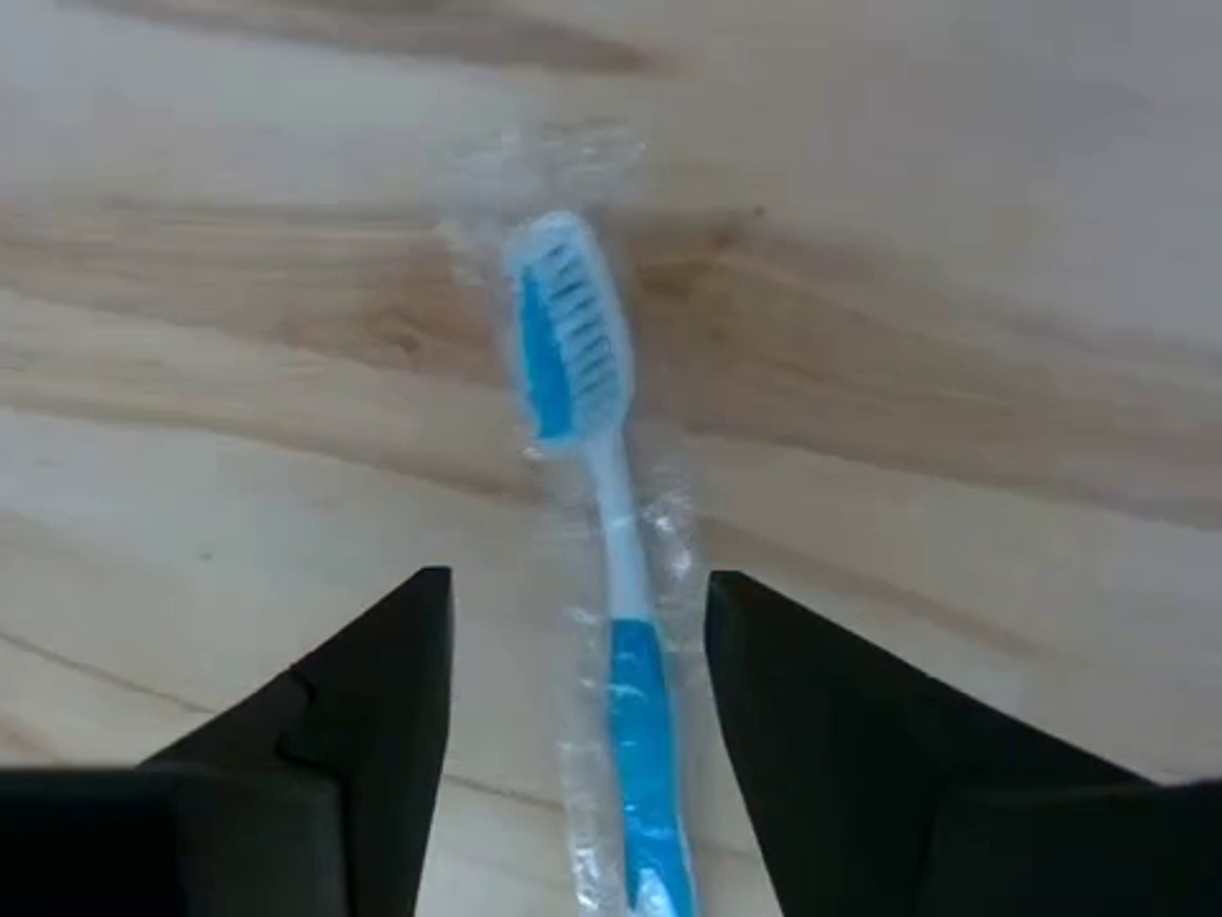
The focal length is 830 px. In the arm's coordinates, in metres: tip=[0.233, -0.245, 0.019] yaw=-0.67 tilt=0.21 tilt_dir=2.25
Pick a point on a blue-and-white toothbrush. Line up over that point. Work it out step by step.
Blue-and-white toothbrush: at (566, 357)
Where the gripper would land: (602, 520)
Error right in the picture ≈ -0.006 m
Error up in the picture ≈ 0.028 m
Picture right, in the arm's axes = (cos(yaw), sin(yaw)) = (cos(-0.67), sin(-0.67)) = (0.784, -0.621)
Picture up, in the arm's axes = (-sin(yaw), cos(yaw)) = (0.621, 0.784)
Move = error right × picture right + error up × picture up = -0.006 × (0.784, -0.621) + 0.028 × (0.621, 0.784) = (0.013, 0.026) m
Goal = tip + move = (0.233, -0.245) + (0.013, 0.026) = (0.246, -0.219) m
Distance to move = √(0.013² + 0.026²) = 0.029 m
Lined up to begin with (within 0.02 m)? 0.029 ≥ 0.02, so no
